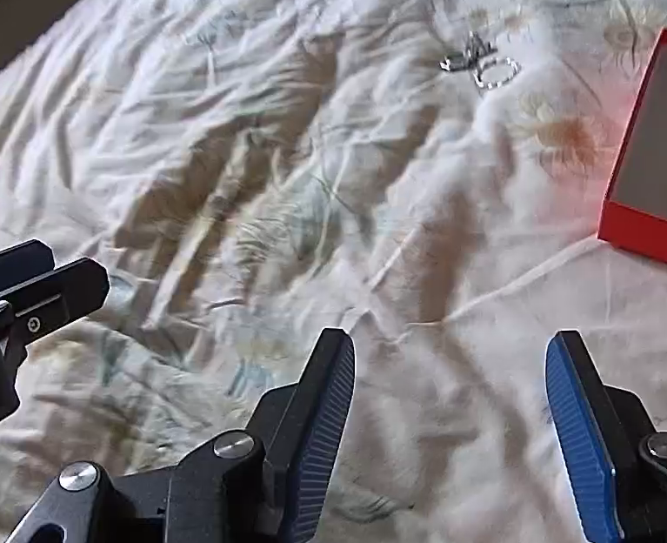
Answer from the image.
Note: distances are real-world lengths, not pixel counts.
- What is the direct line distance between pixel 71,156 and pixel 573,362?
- 554 mm
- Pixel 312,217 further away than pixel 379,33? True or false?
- false
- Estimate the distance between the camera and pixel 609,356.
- 260 mm
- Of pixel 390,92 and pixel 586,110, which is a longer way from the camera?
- pixel 390,92
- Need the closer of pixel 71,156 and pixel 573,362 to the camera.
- pixel 573,362
